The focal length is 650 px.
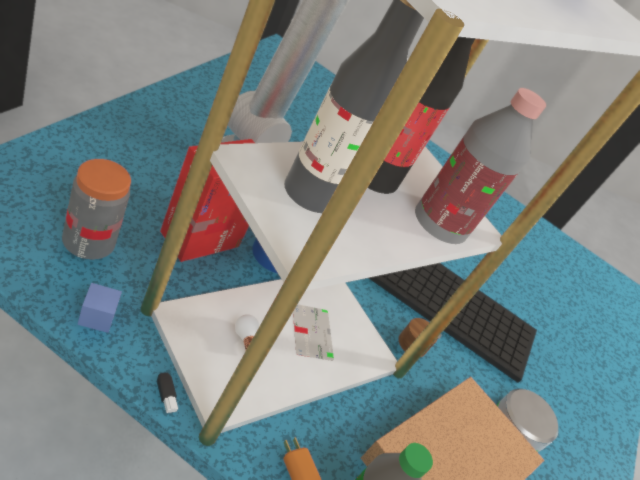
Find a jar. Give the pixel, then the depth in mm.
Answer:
[96, 208], 770 mm

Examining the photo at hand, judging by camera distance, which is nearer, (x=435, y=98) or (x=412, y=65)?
(x=412, y=65)

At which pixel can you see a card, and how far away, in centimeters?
[312, 333], 88.4 centimeters

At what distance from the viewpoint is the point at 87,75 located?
2.43m

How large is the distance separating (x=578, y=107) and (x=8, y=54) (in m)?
2.58

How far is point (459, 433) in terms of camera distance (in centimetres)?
82.2

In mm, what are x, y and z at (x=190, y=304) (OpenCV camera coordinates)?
(-166, 83, 836)

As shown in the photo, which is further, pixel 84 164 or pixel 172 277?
pixel 172 277

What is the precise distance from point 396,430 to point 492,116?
1.276ft

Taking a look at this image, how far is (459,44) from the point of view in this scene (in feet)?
1.99

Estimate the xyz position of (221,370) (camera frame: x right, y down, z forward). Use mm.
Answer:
(-118, 157, 786)

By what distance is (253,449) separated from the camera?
74.3 centimetres

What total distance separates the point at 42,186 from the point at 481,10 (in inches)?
26.44

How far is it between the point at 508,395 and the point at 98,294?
0.57 meters

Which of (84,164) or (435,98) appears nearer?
(435,98)

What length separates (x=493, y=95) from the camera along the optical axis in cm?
325.1

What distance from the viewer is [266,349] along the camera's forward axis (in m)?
0.61

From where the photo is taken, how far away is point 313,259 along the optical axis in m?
0.53

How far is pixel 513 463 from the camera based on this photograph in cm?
82.4
